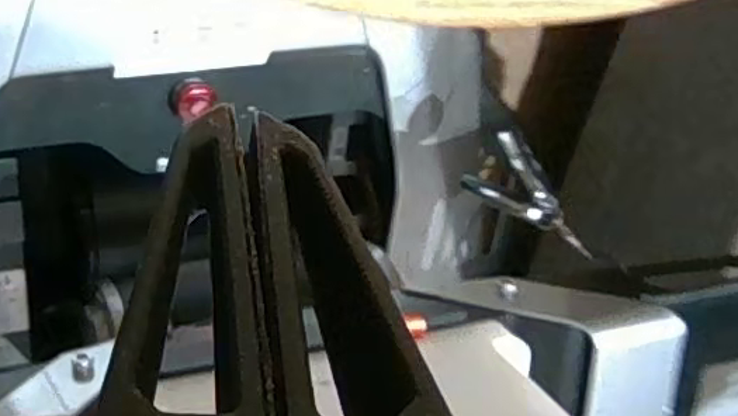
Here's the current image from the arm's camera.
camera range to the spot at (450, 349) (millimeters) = 450
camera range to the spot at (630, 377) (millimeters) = 495
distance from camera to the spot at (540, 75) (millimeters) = 926
